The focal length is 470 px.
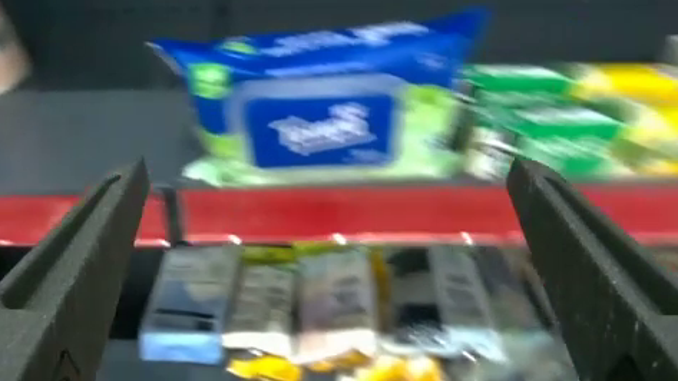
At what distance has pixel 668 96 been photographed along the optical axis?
1.229 ft

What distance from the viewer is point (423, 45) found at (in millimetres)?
292

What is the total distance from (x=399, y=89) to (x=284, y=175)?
99mm

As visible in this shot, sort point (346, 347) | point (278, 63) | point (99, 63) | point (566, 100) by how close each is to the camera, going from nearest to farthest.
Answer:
1. point (278, 63)
2. point (566, 100)
3. point (99, 63)
4. point (346, 347)

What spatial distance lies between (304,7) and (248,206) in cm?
30.2

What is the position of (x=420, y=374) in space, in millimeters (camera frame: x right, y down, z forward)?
(109, 252, 656)

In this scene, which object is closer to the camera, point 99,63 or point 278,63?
point 278,63

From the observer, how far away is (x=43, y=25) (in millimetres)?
520

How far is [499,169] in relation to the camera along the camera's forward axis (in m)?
0.36

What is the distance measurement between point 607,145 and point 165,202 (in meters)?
0.32

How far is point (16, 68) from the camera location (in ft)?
1.44

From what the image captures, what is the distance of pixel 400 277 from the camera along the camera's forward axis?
2.289 feet

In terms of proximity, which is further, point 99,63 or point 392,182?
point 99,63

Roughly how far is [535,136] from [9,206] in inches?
15.16

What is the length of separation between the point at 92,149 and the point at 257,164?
0.505ft

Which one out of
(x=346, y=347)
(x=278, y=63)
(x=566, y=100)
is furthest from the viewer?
(x=346, y=347)

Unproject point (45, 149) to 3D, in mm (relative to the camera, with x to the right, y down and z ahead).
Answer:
(-246, -34, 369)

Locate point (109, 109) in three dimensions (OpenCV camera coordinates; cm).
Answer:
(-21.2, -7.5, 41.3)

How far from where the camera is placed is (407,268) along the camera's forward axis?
0.70 m

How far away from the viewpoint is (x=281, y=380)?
2.235 ft

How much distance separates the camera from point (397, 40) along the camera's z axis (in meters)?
0.30

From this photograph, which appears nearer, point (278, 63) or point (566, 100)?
point (278, 63)

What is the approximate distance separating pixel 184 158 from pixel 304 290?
416 millimetres
